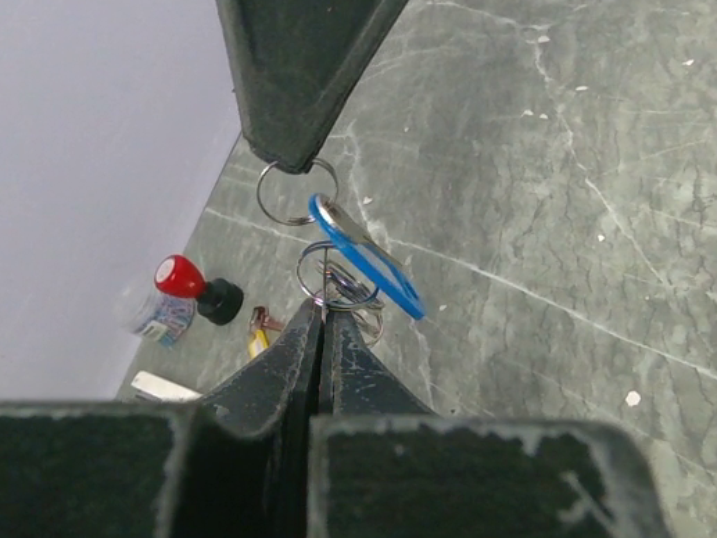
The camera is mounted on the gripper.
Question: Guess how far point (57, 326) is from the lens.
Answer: about 21.4 in

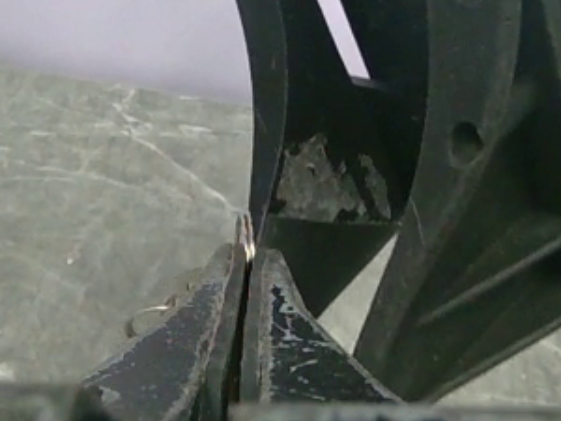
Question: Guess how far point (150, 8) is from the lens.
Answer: about 29.0 in

